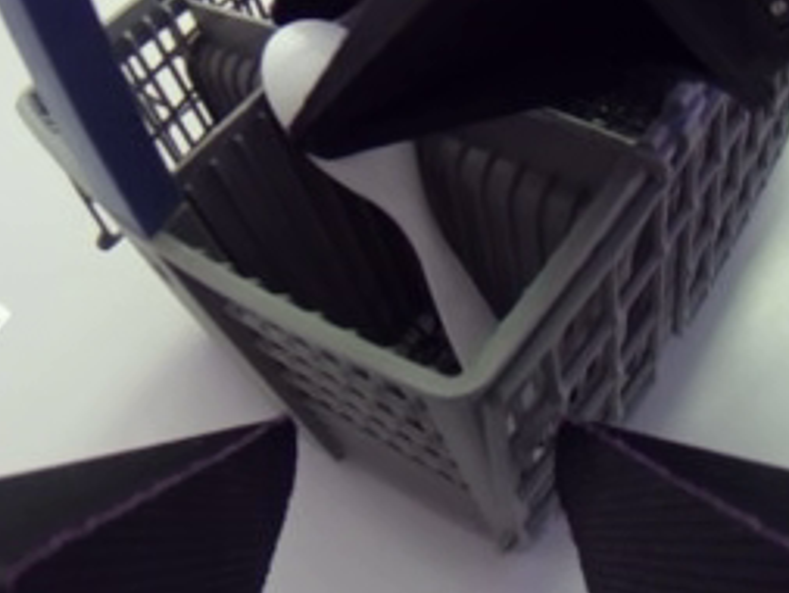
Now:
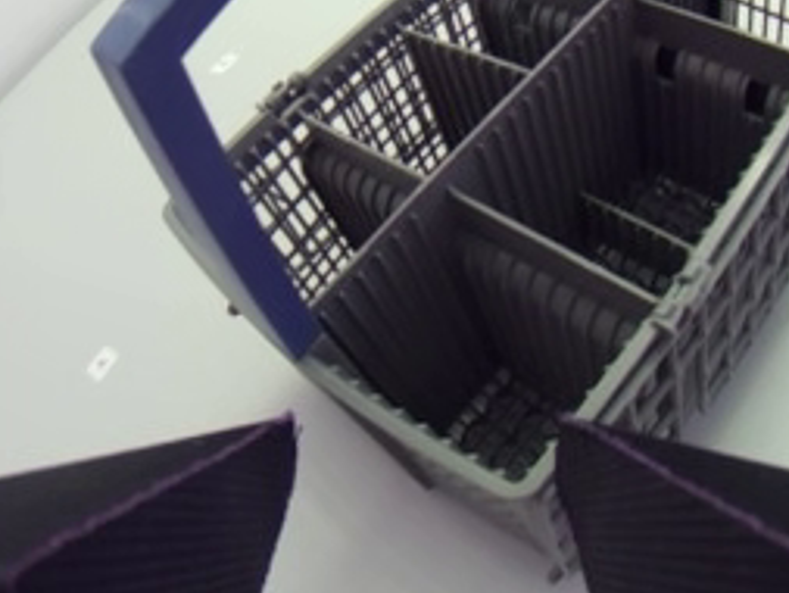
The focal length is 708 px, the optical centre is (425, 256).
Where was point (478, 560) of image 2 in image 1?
[424, 525]
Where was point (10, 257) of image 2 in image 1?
out of view
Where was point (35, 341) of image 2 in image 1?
out of view
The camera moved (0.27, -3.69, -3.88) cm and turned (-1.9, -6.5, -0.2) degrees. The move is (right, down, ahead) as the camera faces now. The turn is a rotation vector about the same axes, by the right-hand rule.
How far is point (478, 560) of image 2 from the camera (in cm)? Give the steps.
In image 1: (424, 525)
Lens distortion: too large to triangulate
Depth: about 24.2 cm
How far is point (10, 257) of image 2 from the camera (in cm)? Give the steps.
In image 1: out of view, so can't triangulate
Depth: about 43.1 cm
